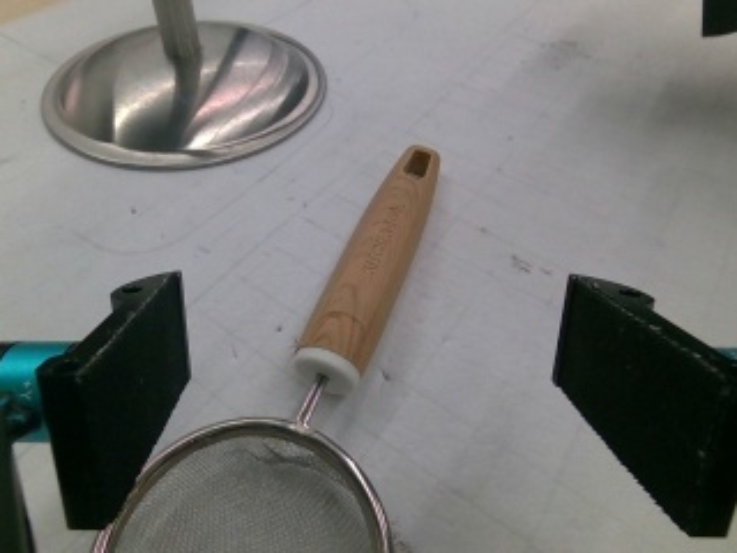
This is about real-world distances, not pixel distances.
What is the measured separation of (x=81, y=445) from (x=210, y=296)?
114mm

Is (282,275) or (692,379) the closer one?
(692,379)

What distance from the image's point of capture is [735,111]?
28.9 cm

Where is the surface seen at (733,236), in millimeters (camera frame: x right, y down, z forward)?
(151, -17, 222)

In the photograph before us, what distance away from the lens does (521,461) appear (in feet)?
0.486

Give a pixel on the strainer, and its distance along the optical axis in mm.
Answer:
(355,314), 151 mm

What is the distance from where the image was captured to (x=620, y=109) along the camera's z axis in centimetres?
28.1

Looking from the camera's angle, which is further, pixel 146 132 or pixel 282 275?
pixel 146 132

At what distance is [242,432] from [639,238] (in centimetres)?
17.7

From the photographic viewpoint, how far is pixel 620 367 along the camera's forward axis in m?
0.087

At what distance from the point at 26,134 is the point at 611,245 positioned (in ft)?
0.880

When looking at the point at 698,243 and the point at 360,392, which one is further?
the point at 698,243

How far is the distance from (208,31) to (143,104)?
8.0 centimetres

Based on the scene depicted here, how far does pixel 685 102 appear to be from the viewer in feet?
0.955

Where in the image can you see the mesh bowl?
[254,489]

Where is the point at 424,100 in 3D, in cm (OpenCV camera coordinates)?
(3.0, -9.5, 27.2)

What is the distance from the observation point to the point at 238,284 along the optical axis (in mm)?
179

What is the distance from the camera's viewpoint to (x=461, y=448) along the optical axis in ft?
0.489

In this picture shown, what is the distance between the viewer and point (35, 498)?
118 mm
